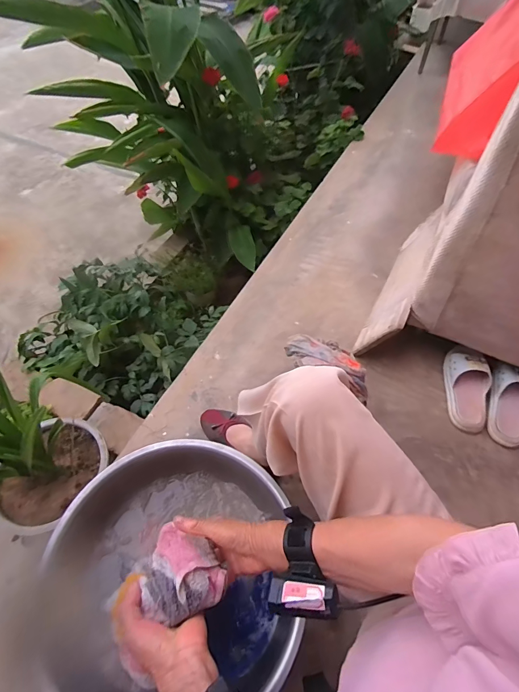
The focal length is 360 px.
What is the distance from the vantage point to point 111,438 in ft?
3.250

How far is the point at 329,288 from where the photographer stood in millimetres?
1147

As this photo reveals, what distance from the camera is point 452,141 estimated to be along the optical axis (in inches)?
31.09

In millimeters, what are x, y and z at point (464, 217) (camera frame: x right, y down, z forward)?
(380, -239, 667)

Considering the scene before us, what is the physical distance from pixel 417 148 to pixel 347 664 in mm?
1824

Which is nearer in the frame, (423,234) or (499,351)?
(499,351)

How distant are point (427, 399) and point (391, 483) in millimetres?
584

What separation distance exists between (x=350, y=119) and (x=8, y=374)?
1802mm

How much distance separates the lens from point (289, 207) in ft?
5.424

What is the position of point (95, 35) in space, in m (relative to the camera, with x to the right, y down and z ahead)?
(-0.589, -1.111, 1.288)

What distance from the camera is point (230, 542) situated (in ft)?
1.431

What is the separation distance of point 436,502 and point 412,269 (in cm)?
74.5

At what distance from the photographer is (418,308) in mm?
861

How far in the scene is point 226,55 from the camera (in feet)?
3.994

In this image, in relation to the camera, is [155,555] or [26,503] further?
[26,503]

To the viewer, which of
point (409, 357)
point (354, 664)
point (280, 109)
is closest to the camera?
point (354, 664)

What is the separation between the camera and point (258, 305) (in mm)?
1089

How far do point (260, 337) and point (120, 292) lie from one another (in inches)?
24.89

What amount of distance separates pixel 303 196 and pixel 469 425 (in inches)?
49.82

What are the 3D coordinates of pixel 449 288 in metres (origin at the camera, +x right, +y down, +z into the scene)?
(0.415, -0.125, 0.785)

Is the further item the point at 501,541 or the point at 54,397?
the point at 54,397

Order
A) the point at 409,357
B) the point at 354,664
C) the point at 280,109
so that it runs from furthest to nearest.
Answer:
the point at 280,109
the point at 409,357
the point at 354,664

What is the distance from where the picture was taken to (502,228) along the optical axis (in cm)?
64.0
